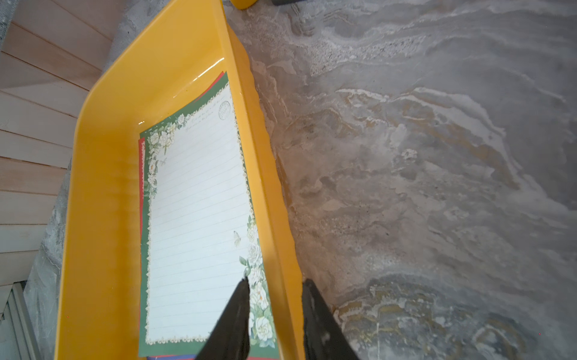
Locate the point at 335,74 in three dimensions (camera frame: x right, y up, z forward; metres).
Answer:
(0.052, 0.086, 0.180)

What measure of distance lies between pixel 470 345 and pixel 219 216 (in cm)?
19.2

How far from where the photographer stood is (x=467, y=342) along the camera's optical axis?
0.372ft

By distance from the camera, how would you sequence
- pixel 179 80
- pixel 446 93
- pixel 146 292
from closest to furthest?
pixel 446 93 < pixel 146 292 < pixel 179 80

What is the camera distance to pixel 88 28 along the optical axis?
434mm

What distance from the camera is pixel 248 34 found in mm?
240

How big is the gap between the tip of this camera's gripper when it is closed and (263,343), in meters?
0.097

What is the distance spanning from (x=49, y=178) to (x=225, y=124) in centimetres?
53.0

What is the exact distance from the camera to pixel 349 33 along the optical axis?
180 millimetres

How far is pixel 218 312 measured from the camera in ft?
0.595

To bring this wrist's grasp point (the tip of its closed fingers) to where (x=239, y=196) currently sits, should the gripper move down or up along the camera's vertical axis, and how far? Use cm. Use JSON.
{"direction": "up", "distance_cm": 3.4}

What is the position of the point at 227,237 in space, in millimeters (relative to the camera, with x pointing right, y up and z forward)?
(-46, -52, 188)

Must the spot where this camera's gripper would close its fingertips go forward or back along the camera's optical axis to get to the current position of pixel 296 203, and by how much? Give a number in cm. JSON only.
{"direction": "forward", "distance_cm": 8.1}

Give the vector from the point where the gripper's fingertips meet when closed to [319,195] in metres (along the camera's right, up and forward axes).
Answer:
(0.035, 0.037, 0.073)

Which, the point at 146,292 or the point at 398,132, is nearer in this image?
the point at 398,132

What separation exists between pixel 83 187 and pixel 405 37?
1.106ft

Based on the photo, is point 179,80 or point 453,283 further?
point 179,80

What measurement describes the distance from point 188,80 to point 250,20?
0.101 meters

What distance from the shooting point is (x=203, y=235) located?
20.1cm

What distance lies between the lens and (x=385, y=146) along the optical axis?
15.1 cm

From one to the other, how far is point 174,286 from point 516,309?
0.256 m

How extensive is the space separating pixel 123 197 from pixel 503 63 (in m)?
0.363

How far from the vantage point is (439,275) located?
0.124 m

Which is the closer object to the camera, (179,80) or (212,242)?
(212,242)

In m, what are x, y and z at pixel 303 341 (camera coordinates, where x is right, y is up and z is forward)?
(0.011, -0.063, 0.083)

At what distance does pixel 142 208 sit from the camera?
0.830 ft

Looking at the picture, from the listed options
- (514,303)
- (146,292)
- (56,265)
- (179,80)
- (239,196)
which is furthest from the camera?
(56,265)
